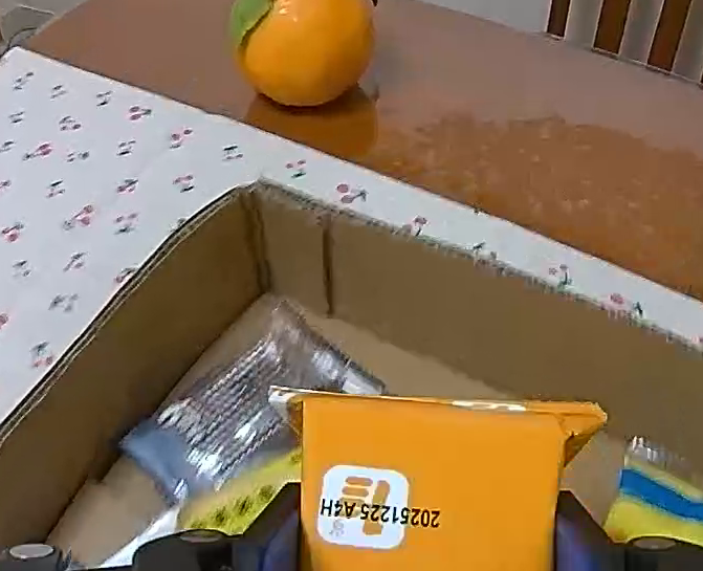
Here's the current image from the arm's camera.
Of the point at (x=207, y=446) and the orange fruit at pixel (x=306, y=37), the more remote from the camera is the orange fruit at pixel (x=306, y=37).
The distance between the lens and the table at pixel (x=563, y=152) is 0.422 m.
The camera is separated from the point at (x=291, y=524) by 0.118 m.
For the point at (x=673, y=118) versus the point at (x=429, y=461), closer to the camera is the point at (x=429, y=461).
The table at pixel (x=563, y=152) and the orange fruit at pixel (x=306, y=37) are 0.155 m apart.
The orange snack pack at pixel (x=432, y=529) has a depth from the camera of 0.119 m.
